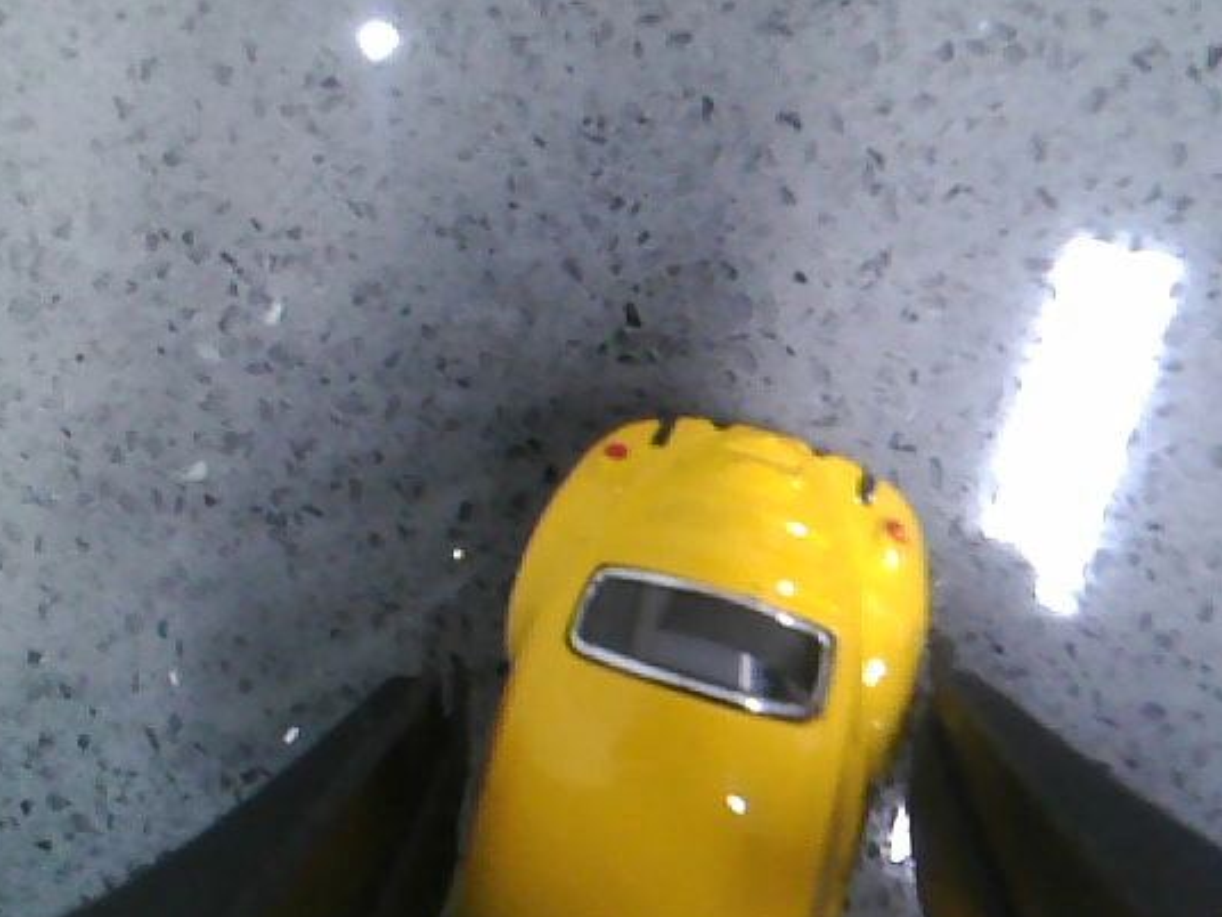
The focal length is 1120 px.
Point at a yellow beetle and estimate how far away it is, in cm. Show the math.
Location: (719, 603)
Edge pixels: (495, 737), (858, 828)
Apparent size = √((858 − 495)² + (828 − 737)²) = 374 px
Physical size ≈ 3.7 cm
Depth = focal length × physical size / apparent size = 1120 × 3.7 / 374 = 11.1 cm
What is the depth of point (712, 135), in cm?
13.7
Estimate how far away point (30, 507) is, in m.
0.15
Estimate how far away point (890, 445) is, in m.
0.14
